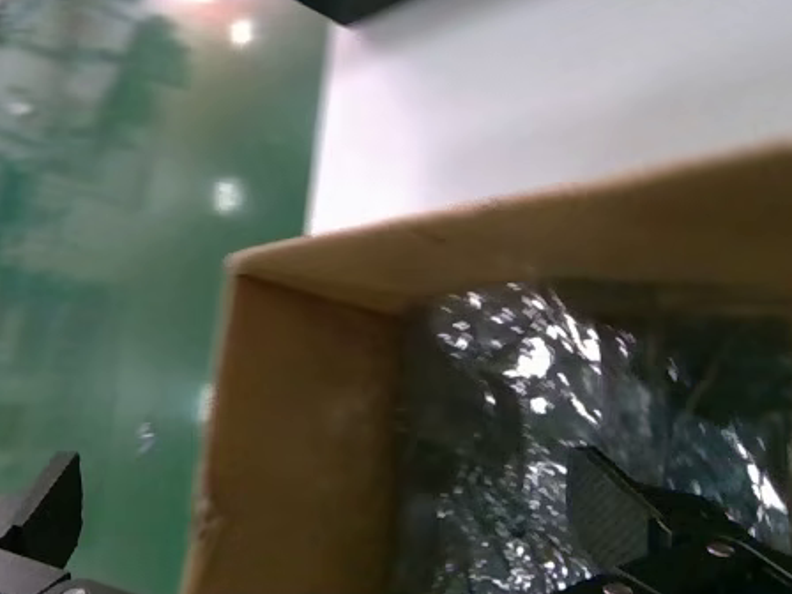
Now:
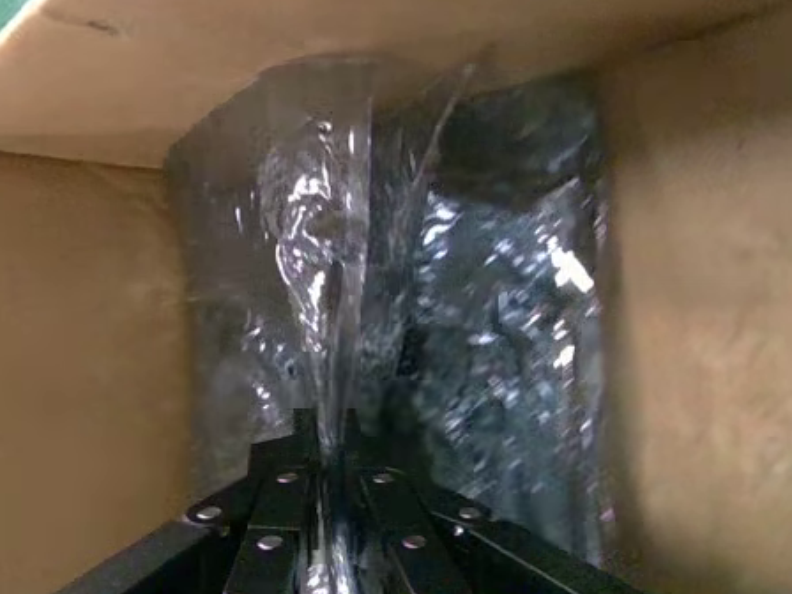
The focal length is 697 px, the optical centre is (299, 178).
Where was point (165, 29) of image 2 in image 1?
[483, 246]
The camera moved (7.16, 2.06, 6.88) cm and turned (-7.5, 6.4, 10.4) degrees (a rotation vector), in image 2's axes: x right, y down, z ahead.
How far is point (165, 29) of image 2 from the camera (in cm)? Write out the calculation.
In image 1: (483, 246)
Lens distortion: small
With the camera's turn undone = (483, 246) rotated by (7.5, -6.4, -10.4) degrees = (403, 128)
Disparity in x = 403 − 165 = 238 px
Pixels from centre = 403 − 299 = 104 px
Depth = (focal length × move right − pixels from centre × move ahead) / disparity = (697 × 7.16 − 104 × 6.88) / 238 = (4990.52 − 715.52) / 238 = 4275 / 238 = 18.0 cm
